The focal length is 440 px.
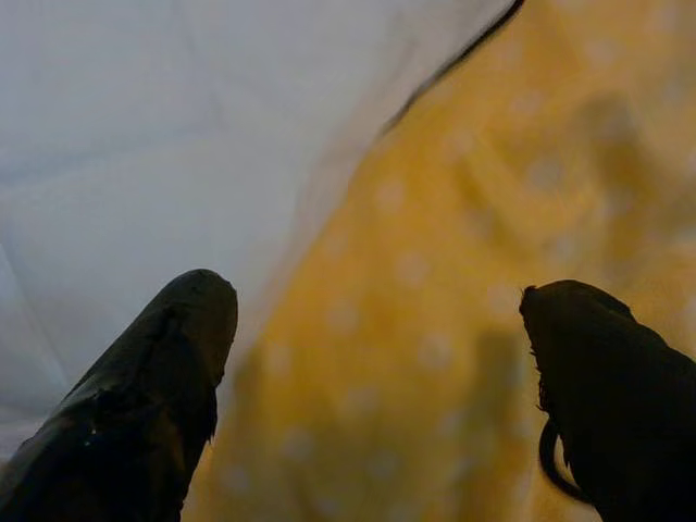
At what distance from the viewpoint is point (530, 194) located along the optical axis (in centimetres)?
13.9

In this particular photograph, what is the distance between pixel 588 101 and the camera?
0.135 m

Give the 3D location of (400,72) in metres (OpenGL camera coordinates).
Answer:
(0.025, 0.089, -0.213)

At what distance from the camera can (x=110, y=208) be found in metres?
0.162

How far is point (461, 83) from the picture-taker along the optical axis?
150mm

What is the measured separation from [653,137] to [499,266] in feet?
0.201

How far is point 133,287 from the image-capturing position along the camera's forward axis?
159 millimetres

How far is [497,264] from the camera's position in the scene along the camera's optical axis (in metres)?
0.140

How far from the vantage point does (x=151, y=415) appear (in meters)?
0.062

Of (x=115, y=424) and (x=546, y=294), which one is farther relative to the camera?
(x=546, y=294)

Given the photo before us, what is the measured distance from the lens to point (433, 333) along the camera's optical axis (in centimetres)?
13.9

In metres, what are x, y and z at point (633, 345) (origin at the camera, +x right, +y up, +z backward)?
(0.047, -0.015, -0.073)

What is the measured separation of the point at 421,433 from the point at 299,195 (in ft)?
0.326

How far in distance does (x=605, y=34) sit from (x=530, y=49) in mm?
23

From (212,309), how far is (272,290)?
7.9 cm

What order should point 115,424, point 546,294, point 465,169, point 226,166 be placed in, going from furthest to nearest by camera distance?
point 226,166
point 465,169
point 546,294
point 115,424

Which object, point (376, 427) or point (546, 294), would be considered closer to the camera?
point (546, 294)

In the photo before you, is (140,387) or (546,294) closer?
(140,387)

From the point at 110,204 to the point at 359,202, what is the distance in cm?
9.2

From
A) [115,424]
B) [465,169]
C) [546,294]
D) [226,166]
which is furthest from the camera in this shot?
[226,166]

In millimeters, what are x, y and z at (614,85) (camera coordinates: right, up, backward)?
(82, 52, -135)

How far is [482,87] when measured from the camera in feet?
0.479

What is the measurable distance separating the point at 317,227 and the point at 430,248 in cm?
5.3
